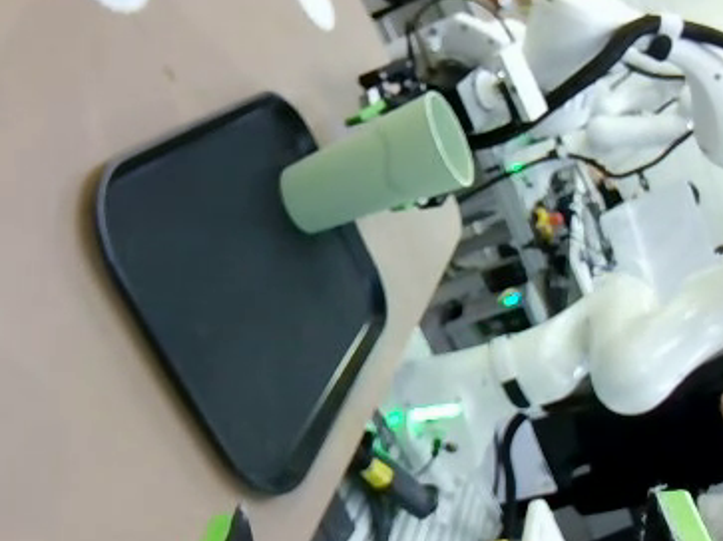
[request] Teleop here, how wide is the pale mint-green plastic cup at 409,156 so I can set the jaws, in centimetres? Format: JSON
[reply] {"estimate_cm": 7.7}
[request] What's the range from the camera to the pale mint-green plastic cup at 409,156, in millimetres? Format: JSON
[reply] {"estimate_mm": 595}
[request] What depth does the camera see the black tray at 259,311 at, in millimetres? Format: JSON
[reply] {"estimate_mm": 566}
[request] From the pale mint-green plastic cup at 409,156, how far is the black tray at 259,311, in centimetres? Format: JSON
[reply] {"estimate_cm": 17.5}
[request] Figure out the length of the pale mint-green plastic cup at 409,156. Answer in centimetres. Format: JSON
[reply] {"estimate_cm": 17.3}
